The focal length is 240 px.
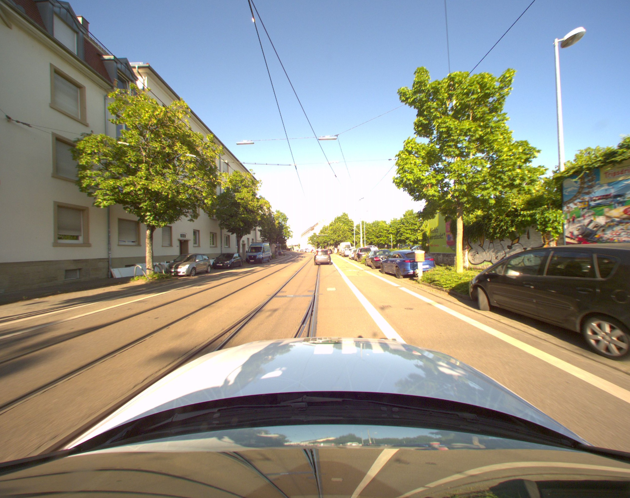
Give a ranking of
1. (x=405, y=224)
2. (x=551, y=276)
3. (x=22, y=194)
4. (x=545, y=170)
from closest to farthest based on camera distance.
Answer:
1. (x=551, y=276)
2. (x=545, y=170)
3. (x=22, y=194)
4. (x=405, y=224)

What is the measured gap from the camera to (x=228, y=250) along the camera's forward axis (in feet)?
101

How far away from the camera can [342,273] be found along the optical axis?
50.0 ft

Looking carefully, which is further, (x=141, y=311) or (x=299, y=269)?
(x=299, y=269)

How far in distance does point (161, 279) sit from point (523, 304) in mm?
15382

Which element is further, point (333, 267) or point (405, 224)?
point (405, 224)

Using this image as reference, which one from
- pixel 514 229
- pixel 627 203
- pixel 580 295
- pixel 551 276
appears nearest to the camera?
pixel 580 295

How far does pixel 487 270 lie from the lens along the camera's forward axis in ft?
18.0

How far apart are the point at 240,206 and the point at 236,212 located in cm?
241

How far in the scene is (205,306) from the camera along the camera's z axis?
22.0 ft

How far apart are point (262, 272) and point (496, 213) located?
536 inches

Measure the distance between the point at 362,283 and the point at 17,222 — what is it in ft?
47.2

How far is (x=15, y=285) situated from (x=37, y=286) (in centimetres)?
73

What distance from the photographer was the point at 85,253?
12207mm

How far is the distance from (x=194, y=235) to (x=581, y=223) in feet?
86.2

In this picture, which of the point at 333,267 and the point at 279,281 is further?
the point at 333,267

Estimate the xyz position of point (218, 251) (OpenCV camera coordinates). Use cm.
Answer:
(-1198, 39, 2791)

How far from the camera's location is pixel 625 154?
18.2 feet

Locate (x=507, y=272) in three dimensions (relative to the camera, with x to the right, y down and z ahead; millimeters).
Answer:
(3930, 518, 4937)

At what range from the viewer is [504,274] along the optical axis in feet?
16.3

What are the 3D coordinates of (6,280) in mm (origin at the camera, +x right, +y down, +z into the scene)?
(-12111, 1236, 9114)

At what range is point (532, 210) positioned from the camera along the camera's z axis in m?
8.48

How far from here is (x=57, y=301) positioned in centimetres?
851
